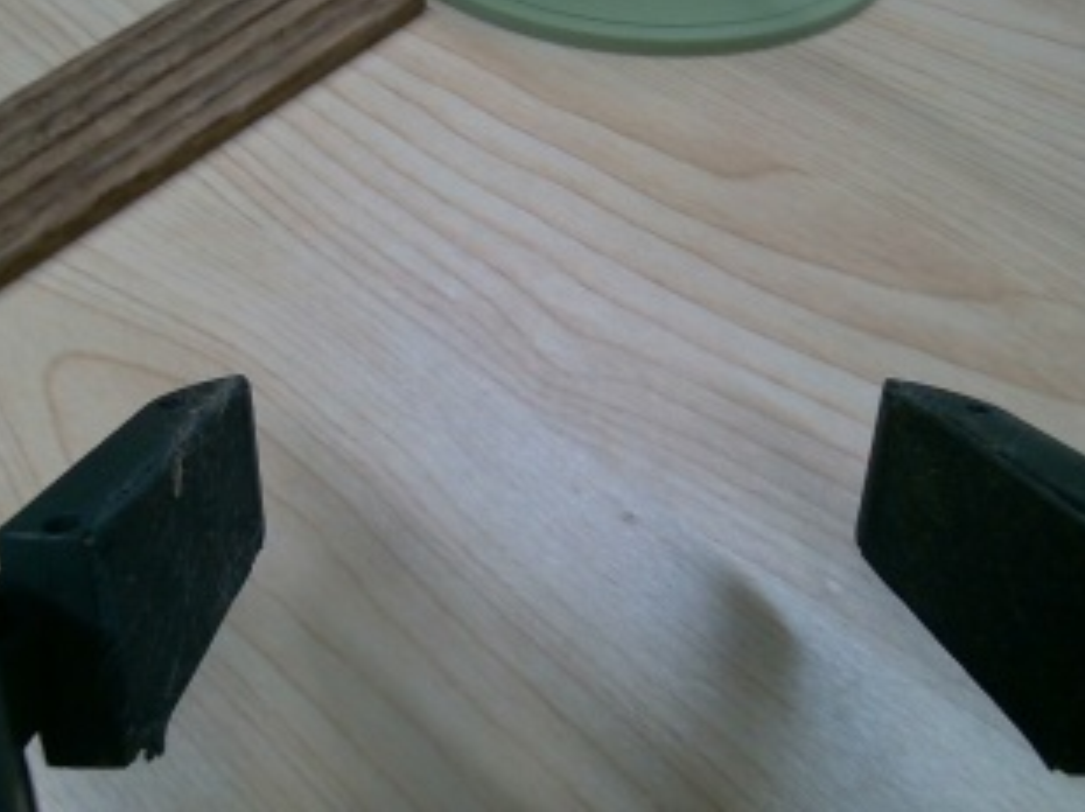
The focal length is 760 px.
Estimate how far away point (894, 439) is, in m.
0.087
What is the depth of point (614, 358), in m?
0.136
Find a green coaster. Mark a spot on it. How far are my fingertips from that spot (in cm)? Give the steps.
Where the fingertips would meet: pixel (555, 436), depth ≈ 11.2 cm
Green coaster: pixel (617, 12), depth ≈ 18.3 cm
Forward = object depth - fingertip depth = 18.3 - 11.2 = 7.1 cm
Right of the fingertips ≈ 2.1 cm
Down from the fingertips ≈ -9.8 cm
Total distance = √(forward² + right² + down²) = √(7.1² + 2.1² + (-9.8)²) = 12.3 cm
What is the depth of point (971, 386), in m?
0.135
